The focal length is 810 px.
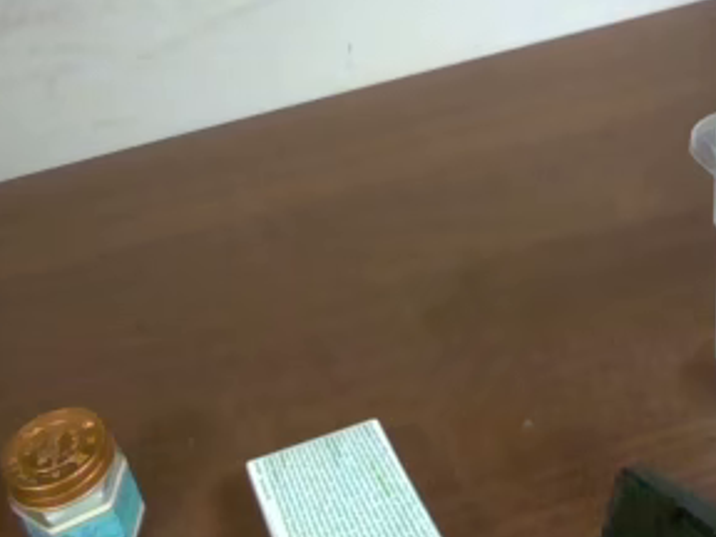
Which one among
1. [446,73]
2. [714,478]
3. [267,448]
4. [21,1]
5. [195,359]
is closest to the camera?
[714,478]

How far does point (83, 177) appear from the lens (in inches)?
22.60

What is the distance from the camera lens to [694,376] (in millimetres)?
340

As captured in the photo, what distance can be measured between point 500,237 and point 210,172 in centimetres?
21.4

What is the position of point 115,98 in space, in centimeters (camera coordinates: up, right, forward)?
(12.7, -18.0, 57.7)

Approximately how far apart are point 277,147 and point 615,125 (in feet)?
0.704

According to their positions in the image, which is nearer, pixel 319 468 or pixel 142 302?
pixel 319 468

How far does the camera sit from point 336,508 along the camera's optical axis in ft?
0.876

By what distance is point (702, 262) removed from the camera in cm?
39.7

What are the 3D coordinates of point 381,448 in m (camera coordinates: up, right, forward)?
(-0.062, 0.007, 0.288)

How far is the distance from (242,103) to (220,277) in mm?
209

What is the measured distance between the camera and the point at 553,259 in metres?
0.414

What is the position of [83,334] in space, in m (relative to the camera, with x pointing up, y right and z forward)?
(-0.036, -0.147, 0.416)

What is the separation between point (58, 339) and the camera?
415 millimetres

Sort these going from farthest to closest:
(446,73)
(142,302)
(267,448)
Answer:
(446,73) > (142,302) > (267,448)

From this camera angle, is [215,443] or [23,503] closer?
[23,503]

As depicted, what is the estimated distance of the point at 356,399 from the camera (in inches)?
13.80

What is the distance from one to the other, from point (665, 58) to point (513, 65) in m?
0.099

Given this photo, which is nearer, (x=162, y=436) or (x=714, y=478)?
(x=714, y=478)

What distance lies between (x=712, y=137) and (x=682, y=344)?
99 mm

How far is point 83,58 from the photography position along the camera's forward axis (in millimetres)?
555

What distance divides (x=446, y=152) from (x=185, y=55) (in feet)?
0.672

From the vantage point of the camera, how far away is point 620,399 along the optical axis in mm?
334
